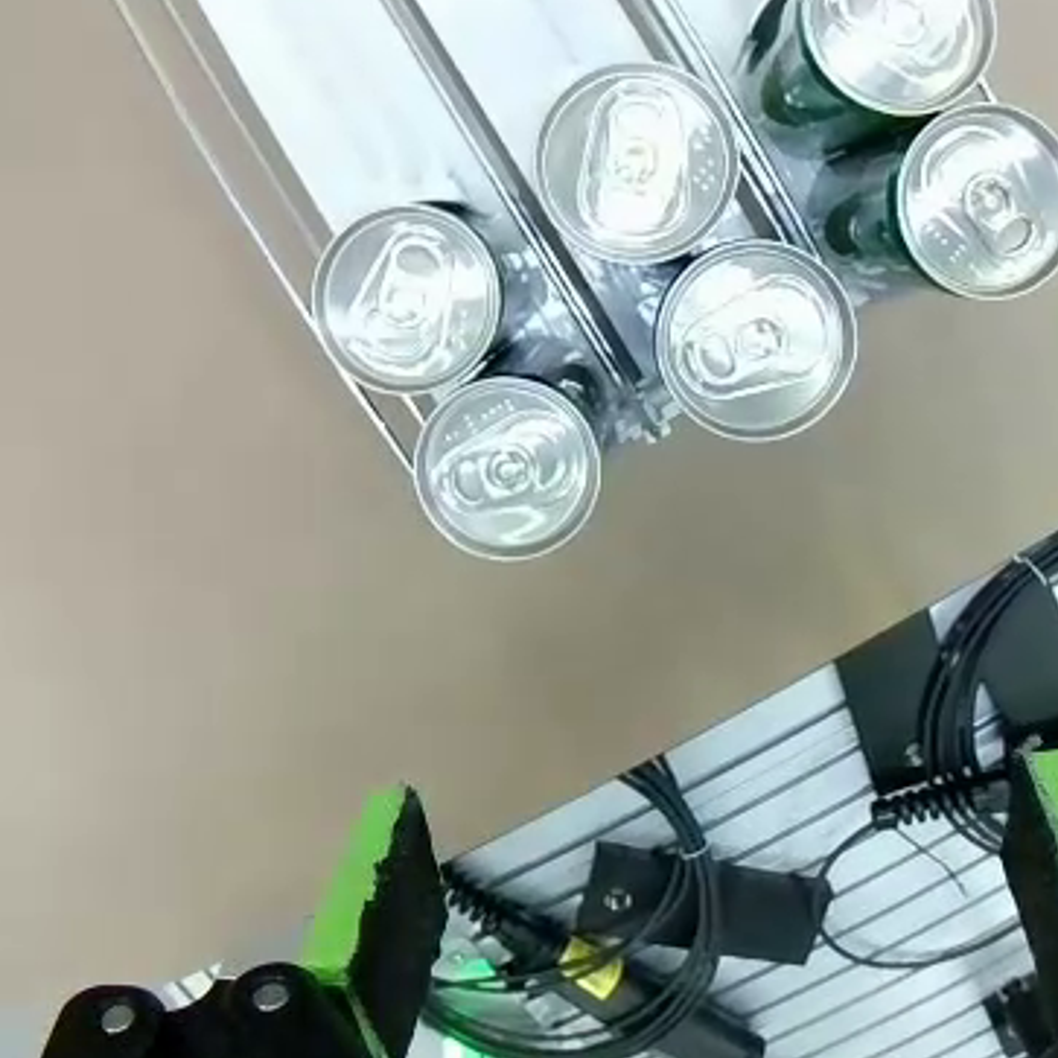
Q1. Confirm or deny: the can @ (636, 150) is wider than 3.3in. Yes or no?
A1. No

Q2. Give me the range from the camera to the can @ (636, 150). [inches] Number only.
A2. 10.0

